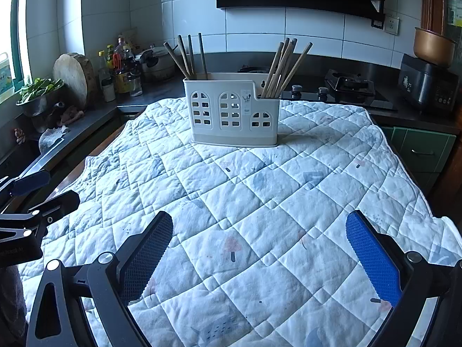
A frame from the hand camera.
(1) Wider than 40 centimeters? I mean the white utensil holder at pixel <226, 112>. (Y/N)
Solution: N
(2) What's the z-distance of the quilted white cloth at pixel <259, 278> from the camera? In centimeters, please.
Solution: about 21.6 centimeters
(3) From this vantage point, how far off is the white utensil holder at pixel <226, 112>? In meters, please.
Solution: about 0.414 meters
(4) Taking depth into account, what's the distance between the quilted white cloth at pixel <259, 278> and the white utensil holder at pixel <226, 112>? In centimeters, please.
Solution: about 30.4 centimeters
